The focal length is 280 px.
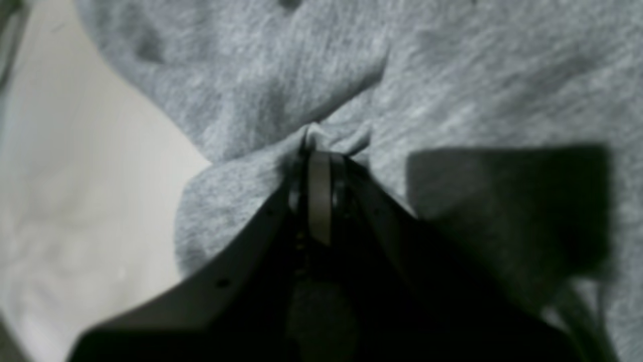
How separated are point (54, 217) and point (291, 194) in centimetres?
24.8

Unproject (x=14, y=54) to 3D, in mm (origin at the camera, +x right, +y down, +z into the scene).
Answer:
(-235, -97, 205)

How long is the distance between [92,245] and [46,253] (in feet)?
0.239

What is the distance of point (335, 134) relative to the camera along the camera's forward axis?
11.4 centimetres

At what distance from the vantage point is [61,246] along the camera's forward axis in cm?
22.6

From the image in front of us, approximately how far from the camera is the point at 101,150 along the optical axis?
18.4 centimetres

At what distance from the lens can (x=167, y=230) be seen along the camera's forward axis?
0.173m

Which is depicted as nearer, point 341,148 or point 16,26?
point 341,148

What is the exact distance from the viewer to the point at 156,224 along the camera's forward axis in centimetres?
17.5

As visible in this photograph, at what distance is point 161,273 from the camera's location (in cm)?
18.2

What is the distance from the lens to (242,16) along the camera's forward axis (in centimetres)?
13.0

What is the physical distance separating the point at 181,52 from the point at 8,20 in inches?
6.94

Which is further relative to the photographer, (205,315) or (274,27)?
(274,27)

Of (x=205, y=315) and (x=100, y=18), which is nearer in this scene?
(x=205, y=315)

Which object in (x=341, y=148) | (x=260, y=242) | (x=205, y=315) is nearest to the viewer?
(x=205, y=315)

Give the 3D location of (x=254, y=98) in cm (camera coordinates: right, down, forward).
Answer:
(-3.0, -3.7, 12.4)

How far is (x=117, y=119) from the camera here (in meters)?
0.173

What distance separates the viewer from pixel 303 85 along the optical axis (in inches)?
4.57

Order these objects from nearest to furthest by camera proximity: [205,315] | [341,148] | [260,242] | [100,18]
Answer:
[205,315] → [260,242] → [341,148] → [100,18]

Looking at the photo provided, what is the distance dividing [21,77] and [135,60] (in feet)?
0.451

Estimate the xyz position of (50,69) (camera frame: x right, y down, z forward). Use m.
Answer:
(-0.191, -0.079, 0.190)

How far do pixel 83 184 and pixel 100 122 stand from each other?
2.09 inches
